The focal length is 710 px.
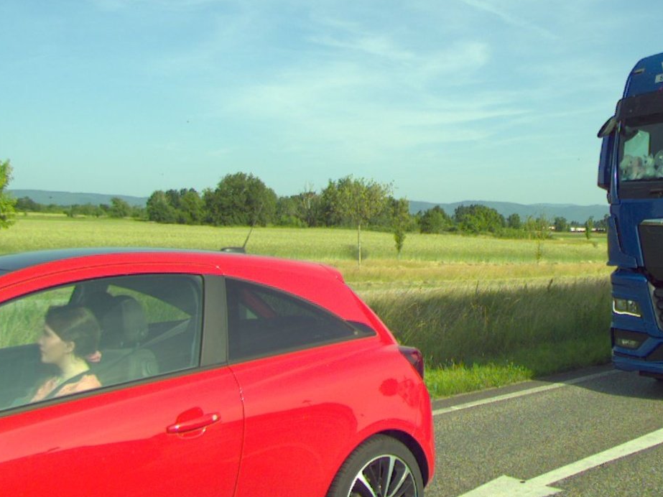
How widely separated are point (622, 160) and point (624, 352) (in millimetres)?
2009

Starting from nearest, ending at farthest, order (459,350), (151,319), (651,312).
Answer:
(151,319), (651,312), (459,350)

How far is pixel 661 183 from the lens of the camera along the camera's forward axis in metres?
7.30

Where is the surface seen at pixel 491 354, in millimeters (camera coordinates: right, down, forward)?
(2533, 1604, 11184)

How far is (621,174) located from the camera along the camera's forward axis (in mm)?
7722

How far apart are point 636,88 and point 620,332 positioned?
8.51 feet

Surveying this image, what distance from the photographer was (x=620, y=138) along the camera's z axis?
780 centimetres

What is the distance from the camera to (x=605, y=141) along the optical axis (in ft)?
26.6

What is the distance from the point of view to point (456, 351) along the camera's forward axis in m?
10.5

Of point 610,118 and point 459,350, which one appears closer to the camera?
point 610,118

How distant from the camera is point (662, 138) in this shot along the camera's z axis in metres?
8.52

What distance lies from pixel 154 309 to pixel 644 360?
612 cm

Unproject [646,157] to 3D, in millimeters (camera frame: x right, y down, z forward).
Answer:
(3386, -941, 7579)

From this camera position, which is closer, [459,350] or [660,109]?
[660,109]

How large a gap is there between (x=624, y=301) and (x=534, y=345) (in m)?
3.76

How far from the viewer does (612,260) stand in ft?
25.3

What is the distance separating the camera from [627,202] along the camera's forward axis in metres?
7.56

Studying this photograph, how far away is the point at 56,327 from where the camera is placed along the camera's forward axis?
9.11ft

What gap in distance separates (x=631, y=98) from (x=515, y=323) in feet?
20.8

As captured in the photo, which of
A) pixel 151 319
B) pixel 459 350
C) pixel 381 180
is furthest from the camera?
pixel 381 180

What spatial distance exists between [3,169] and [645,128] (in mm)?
23400

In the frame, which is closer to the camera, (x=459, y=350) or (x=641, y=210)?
(x=641, y=210)

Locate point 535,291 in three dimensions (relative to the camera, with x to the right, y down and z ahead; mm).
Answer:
(5489, 1110, 18975)
